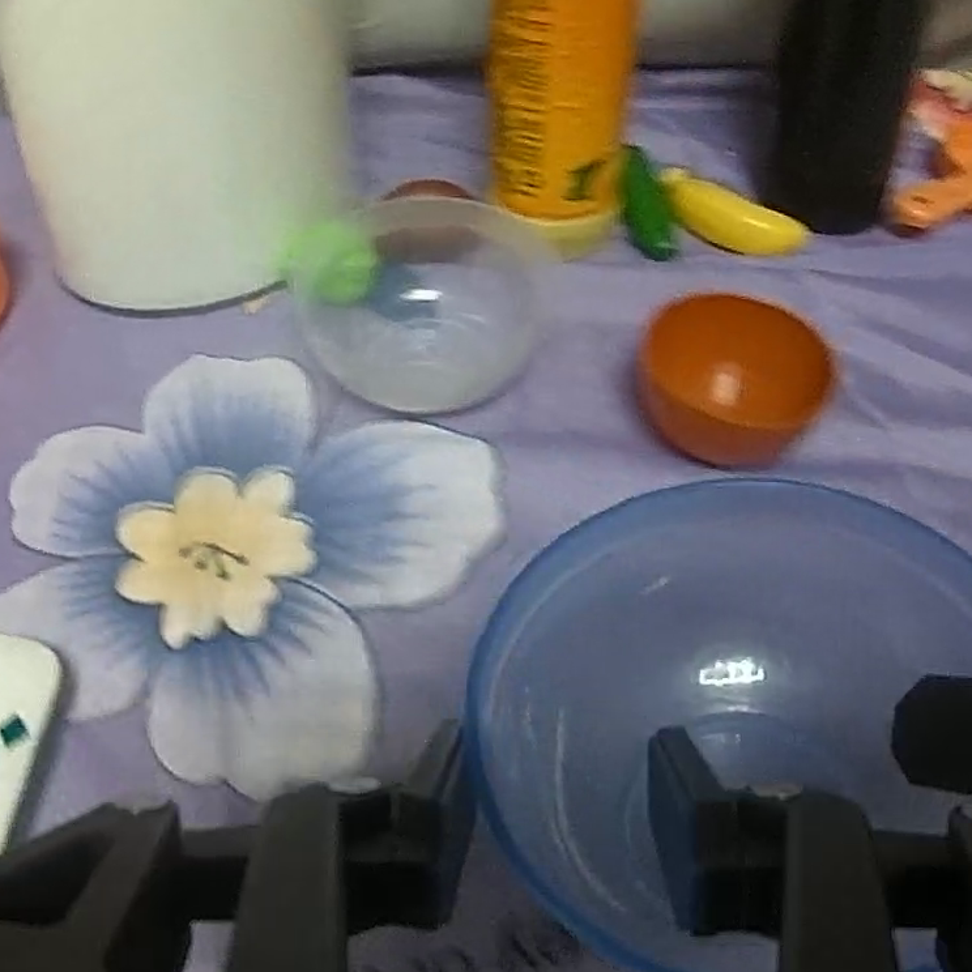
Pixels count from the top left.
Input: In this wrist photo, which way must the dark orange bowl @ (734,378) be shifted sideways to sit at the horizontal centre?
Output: left
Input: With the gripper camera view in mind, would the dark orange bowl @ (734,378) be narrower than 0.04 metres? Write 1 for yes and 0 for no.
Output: 0
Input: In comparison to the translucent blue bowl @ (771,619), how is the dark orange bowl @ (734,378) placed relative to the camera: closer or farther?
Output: farther
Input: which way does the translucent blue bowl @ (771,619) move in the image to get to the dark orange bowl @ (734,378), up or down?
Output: up
